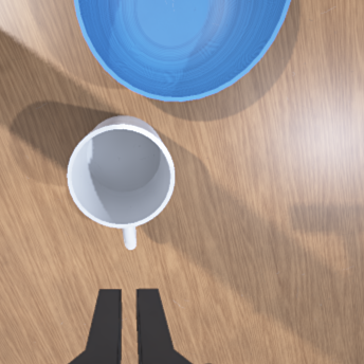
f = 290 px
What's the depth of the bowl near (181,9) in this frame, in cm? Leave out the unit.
26.1

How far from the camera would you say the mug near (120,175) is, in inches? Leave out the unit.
11.6

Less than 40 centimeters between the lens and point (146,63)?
yes

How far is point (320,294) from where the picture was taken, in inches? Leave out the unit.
15.0

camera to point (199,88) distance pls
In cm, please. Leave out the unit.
24.7

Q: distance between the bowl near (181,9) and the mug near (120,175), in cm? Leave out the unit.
15.8

